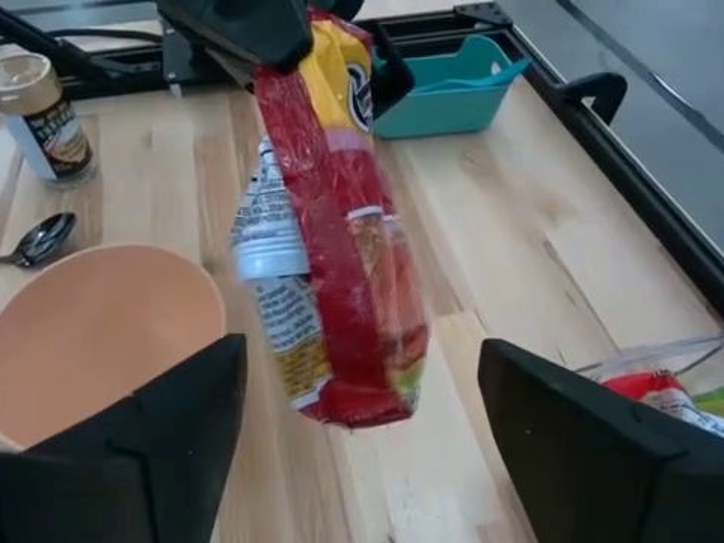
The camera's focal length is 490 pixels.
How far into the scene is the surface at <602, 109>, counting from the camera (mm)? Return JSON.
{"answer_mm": 578}

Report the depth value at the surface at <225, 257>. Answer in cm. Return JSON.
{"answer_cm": 42.1}

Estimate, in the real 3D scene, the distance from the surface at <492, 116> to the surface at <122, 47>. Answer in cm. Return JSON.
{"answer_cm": 47.9}

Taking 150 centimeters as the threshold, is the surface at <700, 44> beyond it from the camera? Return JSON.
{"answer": true}

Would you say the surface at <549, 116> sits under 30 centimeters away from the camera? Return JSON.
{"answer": false}

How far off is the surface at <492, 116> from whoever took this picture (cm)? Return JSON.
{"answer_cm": 52.8}

